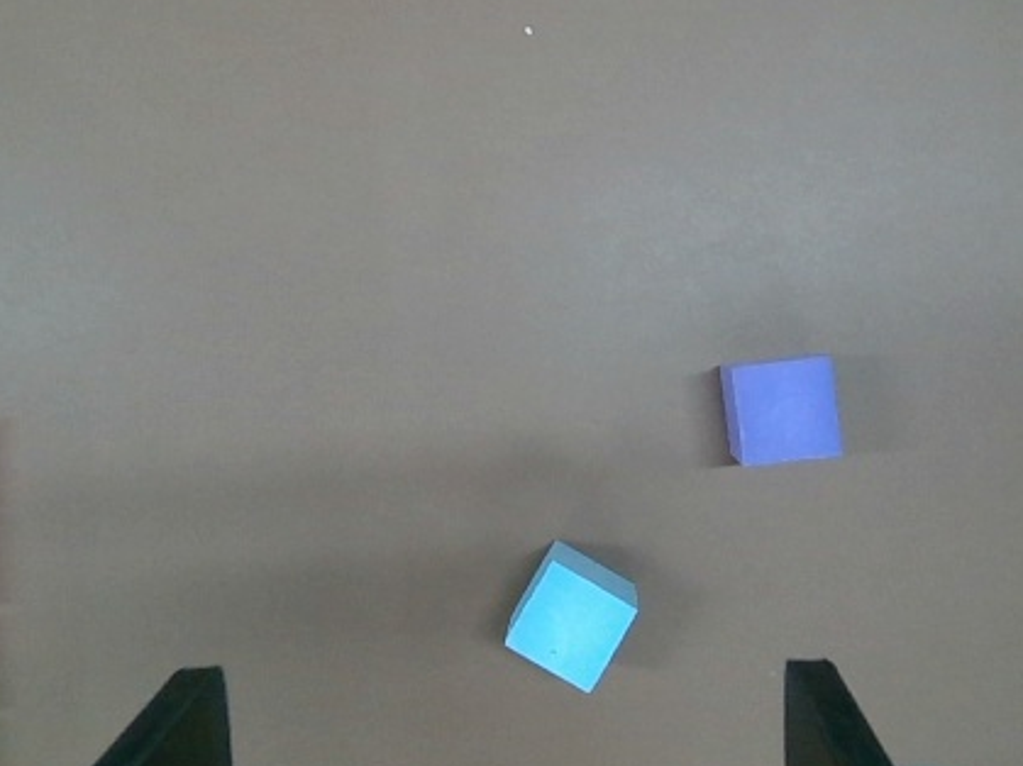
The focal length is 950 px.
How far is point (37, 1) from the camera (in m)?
0.632
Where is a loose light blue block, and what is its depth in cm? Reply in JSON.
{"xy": [570, 618], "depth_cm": 56.4}
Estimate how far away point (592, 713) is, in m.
0.622
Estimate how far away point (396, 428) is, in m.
0.626
